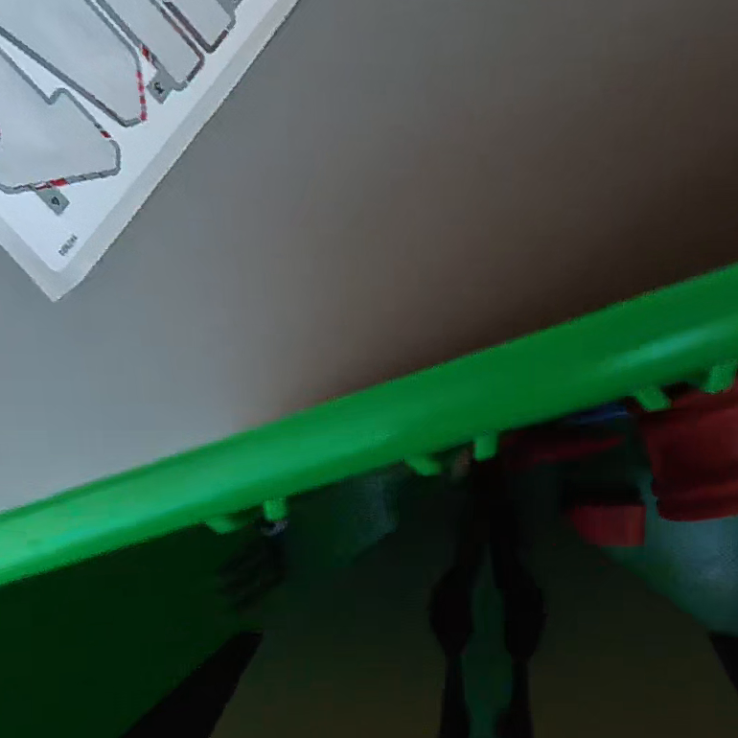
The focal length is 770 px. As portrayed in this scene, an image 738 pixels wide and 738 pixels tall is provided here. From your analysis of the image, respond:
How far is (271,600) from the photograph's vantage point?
15.7 centimetres

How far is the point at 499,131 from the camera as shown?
0.489ft

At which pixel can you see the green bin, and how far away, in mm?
(471, 413), 52 mm

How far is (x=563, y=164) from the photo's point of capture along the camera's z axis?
0.480 ft

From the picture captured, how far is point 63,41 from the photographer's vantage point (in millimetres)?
169

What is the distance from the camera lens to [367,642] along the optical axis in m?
0.090

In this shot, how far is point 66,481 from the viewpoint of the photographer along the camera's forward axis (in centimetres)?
17.8
